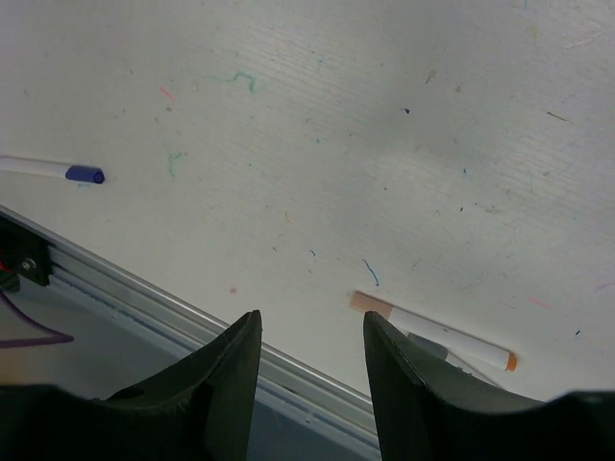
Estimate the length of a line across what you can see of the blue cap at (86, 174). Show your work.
Actual size ~ 3.3 cm
Edges: (66, 172), (104, 176)
Apparent size = sqrt((104 - 66)**2 + (176 - 172)**2) = 38 px
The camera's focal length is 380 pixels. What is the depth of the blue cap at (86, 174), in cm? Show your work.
Depth = focal length * actual size / apparent size = 380 * 3.3 / 38 = 33.0 cm
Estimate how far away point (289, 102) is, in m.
0.224
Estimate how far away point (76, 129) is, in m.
0.297
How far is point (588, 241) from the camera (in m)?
0.208
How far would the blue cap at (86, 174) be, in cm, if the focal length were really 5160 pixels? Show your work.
Depth = focal length * actual size / apparent size = 5160 * 3.3 / 38 = 448.1 cm
